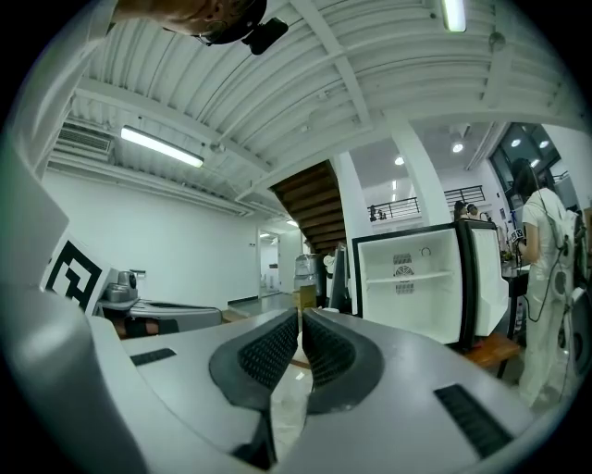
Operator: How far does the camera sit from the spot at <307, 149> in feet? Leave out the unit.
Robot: 8.4
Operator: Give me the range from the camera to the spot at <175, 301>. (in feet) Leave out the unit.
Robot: 9.8
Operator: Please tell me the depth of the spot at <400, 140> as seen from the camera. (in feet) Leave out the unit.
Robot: 5.3
